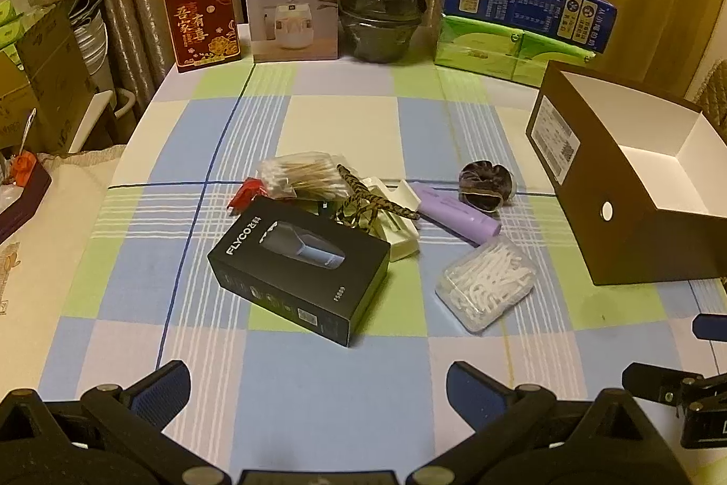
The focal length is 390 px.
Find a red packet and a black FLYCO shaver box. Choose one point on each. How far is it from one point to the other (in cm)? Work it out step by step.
Red packet: pixel (199, 0), depth ≈ 44.9 cm
Black FLYCO shaver box: pixel (313, 269), depth ≈ 29.3 cm
Offset in the image plane ≈ 41.8 cm
Depth offset = 44.9 - 29.3 = 15.6 cm
Straight-line distance = √(offset in the image plane² + depth offset²) = √(41.8² + 15.6²) = 44.6 cm
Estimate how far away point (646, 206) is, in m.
0.24
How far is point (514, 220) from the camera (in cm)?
37.7
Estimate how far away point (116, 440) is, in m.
0.07
